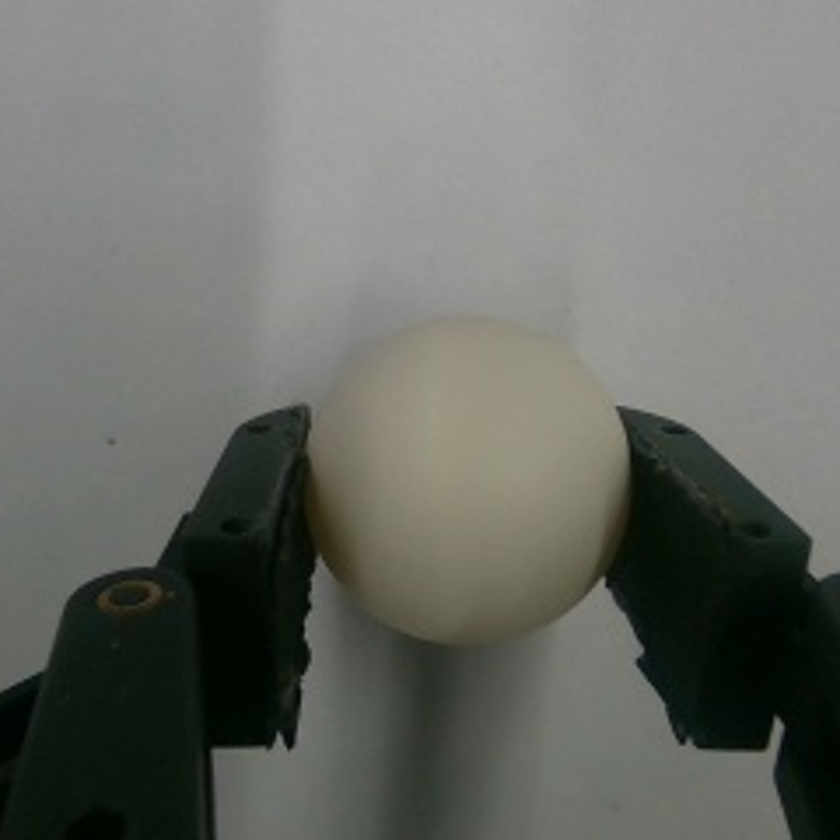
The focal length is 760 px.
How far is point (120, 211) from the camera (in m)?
0.13
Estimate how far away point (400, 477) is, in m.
0.07
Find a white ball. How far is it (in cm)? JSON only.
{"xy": [467, 435], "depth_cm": 7.3}
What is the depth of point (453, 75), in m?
0.12
